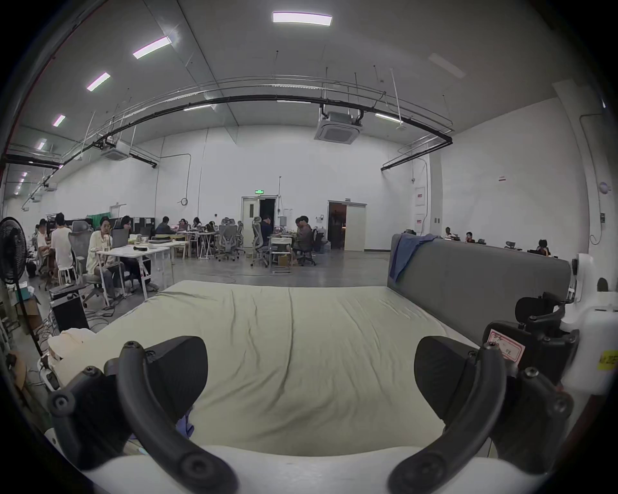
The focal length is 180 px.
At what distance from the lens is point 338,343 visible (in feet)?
2.59

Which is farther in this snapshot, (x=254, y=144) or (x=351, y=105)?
(x=254, y=144)

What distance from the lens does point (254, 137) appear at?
669.6 centimetres

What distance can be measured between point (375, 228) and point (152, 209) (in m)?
10.43

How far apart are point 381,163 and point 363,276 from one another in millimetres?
5959

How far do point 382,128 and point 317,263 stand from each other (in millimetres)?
6145

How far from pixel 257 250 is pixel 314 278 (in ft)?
5.17

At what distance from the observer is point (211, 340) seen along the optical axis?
0.72 m

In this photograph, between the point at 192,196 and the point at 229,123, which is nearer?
the point at 229,123

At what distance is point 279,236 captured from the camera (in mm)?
4161

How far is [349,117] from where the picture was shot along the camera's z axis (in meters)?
3.45

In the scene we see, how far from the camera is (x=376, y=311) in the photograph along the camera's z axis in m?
1.14

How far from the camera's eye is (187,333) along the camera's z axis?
0.72m

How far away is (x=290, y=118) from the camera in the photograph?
618.9 cm

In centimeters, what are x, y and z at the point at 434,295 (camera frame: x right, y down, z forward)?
(82.1, 31.7, 99.8)

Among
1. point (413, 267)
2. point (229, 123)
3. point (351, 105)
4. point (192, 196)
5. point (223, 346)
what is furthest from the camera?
point (192, 196)

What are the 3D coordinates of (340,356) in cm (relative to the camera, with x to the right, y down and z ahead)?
(13.5, 47.2, 69.4)

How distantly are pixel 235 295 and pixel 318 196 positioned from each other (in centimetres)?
662.0

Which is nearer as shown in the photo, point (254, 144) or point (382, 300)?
point (382, 300)

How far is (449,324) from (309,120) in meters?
7.87

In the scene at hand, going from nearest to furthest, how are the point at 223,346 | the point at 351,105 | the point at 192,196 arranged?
1. the point at 223,346
2. the point at 351,105
3. the point at 192,196

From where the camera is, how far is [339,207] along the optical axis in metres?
7.57

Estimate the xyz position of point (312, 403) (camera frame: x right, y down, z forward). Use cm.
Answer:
(1.0, 49.9, 44.8)
